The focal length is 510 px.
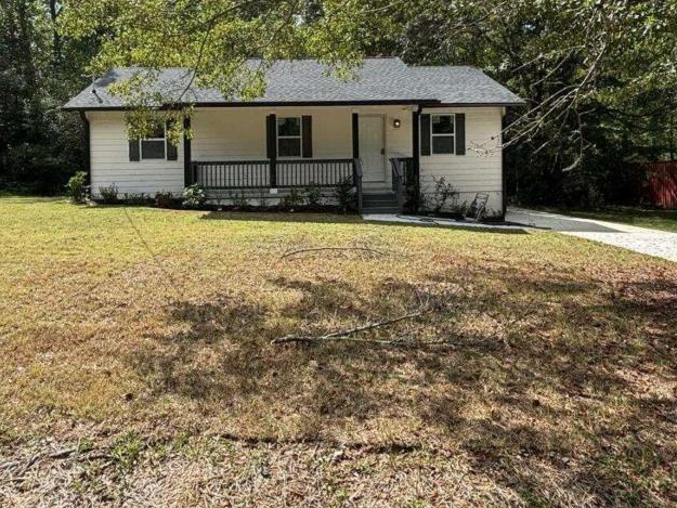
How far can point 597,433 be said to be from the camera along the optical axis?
9.34 ft

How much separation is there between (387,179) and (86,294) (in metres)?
10.4

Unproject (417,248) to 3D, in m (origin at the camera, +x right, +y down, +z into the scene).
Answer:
(1.17, -0.17, 7.84)

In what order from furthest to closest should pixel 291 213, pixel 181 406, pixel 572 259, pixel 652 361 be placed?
1. pixel 291 213
2. pixel 572 259
3. pixel 652 361
4. pixel 181 406

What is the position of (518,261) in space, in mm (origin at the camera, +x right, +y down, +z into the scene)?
(2407, 19, 7121)

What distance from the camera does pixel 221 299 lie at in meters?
5.02

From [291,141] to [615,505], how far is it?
13056 mm

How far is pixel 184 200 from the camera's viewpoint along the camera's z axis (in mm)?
13062

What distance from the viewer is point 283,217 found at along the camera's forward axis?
11740mm

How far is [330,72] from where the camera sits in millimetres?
12458

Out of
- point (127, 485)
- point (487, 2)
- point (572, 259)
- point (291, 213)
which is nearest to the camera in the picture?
point (127, 485)

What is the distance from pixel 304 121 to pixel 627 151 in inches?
465

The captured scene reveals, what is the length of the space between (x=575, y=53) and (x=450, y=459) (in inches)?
201

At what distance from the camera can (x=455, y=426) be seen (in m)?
2.90

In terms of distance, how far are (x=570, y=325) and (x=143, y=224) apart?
7.84 m

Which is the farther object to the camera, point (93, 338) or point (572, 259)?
point (572, 259)

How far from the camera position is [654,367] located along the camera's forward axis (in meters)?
3.71

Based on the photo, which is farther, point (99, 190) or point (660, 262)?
point (99, 190)

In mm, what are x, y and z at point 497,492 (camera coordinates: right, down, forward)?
(662, 964, 2391)

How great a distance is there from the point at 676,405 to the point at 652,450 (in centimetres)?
62

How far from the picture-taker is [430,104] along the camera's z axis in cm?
1275

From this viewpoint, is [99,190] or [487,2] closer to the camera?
[487,2]

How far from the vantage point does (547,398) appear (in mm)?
3235
